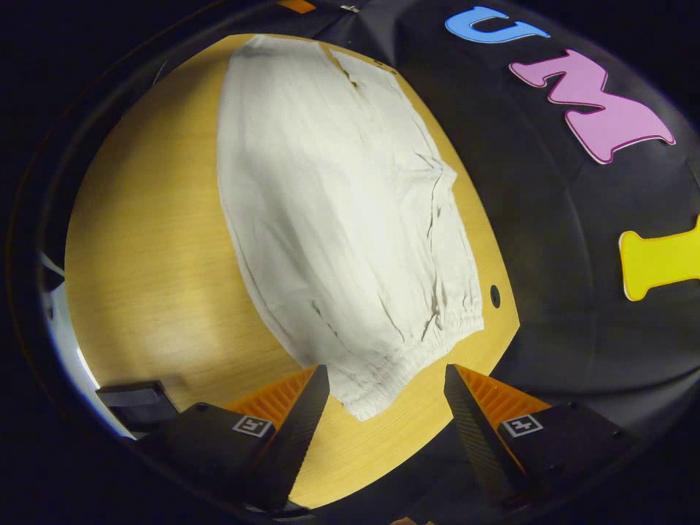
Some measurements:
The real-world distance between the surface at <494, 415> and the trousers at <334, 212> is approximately 9 inches.
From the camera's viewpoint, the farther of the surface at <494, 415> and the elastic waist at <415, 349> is the elastic waist at <415, 349>.
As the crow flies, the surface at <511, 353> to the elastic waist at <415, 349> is 19 inches.
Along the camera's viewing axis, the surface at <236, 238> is 7 inches out.
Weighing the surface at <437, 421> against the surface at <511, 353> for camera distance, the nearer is the surface at <437, 421>.
